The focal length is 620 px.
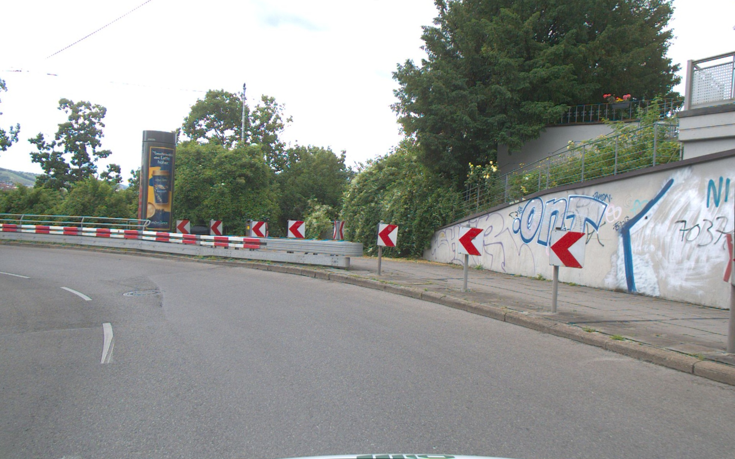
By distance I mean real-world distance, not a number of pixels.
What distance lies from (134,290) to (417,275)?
6.50 m

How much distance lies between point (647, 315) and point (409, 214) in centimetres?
1181

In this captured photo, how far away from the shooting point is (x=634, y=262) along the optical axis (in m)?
12.4

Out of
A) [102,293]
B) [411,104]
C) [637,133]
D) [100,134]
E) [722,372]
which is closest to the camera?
[722,372]

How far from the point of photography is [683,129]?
12251 mm

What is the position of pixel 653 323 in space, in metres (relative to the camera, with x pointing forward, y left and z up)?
(8.65, -3.92, -1.30)

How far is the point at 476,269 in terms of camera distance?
17071 mm

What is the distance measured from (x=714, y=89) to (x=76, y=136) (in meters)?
38.2

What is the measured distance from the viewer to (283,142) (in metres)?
48.3

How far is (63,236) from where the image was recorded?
2705cm

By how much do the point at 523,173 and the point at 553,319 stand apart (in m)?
8.61

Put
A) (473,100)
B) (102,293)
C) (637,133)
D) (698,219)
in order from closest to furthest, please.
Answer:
(698,219) < (102,293) < (637,133) < (473,100)

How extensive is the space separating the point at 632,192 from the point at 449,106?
7.04m

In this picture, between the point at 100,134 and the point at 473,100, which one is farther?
the point at 100,134

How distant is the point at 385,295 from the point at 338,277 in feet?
8.97

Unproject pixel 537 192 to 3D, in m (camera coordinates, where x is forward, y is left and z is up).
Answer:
(15.58, -4.14, 0.79)

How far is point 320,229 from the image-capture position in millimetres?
31541

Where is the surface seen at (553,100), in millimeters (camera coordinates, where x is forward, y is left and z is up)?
(19399, -5659, 3744)

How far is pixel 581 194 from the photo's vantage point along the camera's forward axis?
1421 cm

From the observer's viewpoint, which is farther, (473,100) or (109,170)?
(109,170)

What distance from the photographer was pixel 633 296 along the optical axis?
12143 mm

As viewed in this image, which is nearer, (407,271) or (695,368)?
(695,368)

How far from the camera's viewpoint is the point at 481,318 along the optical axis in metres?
9.62
